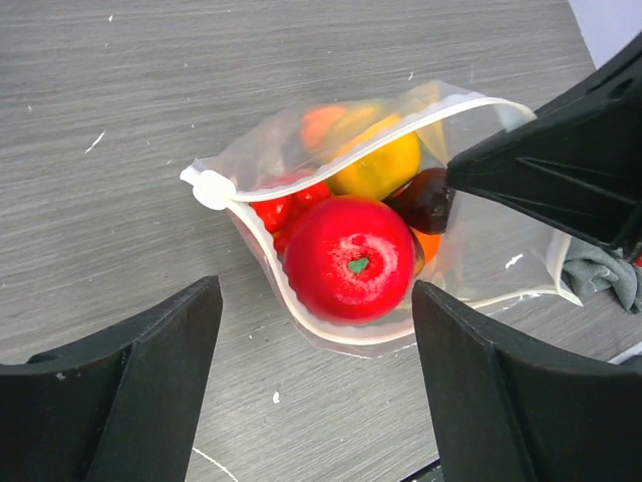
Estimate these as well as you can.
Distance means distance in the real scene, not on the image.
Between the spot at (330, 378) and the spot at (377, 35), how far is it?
Somewhere around 382 millimetres.
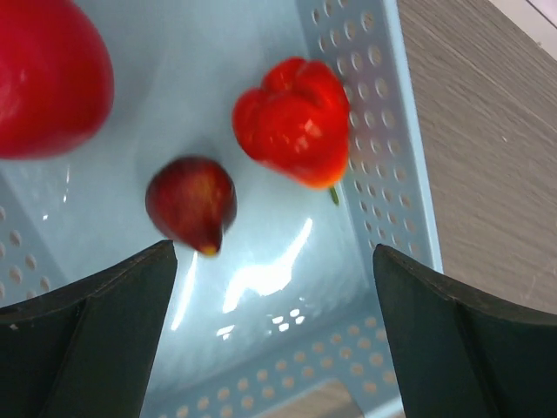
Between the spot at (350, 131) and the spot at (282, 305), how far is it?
Somewhere around 134 millimetres.
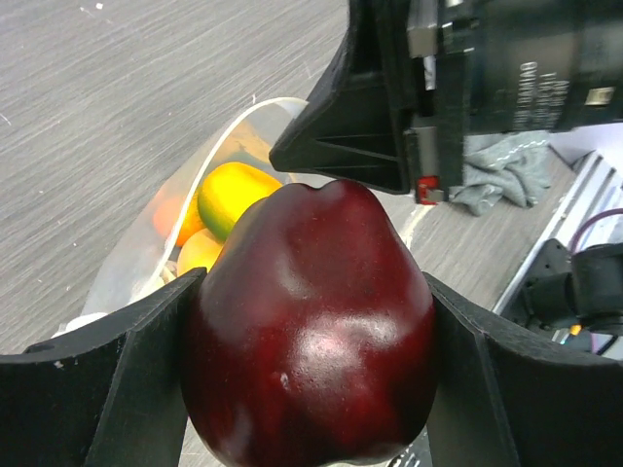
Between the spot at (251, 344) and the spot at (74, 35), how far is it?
Somewhere around 499 millimetres.
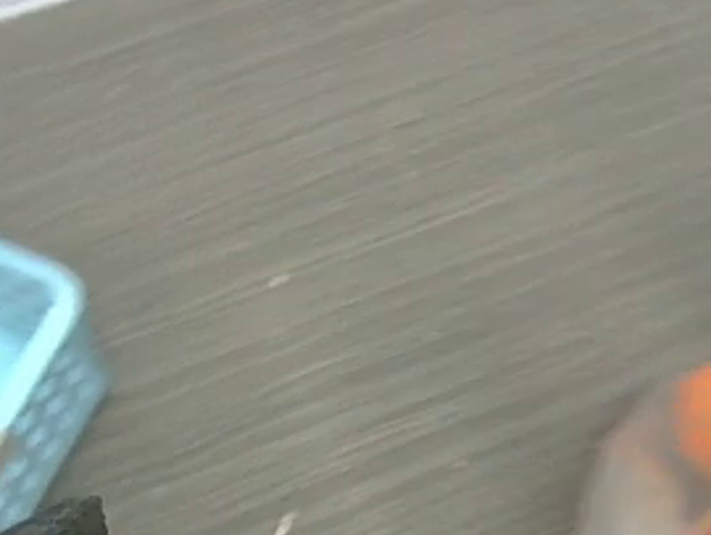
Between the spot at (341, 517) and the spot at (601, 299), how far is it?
Somewhere around 155 millimetres.
